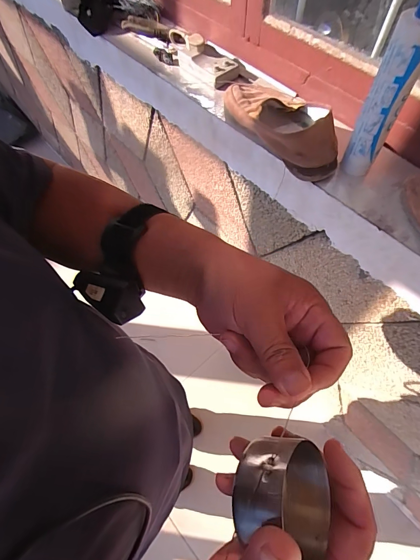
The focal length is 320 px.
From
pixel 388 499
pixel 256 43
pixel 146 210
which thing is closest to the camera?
pixel 146 210

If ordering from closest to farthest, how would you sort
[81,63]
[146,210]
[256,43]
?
[146,210]
[256,43]
[81,63]

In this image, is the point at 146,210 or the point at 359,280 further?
the point at 359,280

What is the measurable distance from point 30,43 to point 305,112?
116.5cm

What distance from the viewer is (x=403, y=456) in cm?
84.8

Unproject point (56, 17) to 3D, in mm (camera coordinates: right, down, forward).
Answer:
(-396, -676, 833)

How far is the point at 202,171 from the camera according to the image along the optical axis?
739 millimetres

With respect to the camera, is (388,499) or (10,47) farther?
(10,47)

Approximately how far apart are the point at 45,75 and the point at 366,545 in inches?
62.13

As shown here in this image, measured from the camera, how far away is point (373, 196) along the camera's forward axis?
49.8cm

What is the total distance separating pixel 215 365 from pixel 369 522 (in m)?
1.162

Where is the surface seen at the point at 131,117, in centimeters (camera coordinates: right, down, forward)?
(-20.7, -43.1, 85.8)

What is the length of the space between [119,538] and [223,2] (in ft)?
2.738

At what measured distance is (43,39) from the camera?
1.041 m

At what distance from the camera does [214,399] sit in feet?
4.149

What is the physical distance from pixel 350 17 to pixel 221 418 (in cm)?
121.5

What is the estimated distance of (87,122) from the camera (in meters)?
1.180

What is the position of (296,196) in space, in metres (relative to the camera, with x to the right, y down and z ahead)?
(0.147, -0.143, 0.553)

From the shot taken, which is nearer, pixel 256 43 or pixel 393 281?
pixel 393 281

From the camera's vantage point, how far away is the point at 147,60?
0.682 metres

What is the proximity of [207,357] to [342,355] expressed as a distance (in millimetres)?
1164

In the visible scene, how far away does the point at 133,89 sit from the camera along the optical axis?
768 millimetres

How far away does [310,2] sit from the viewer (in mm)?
547
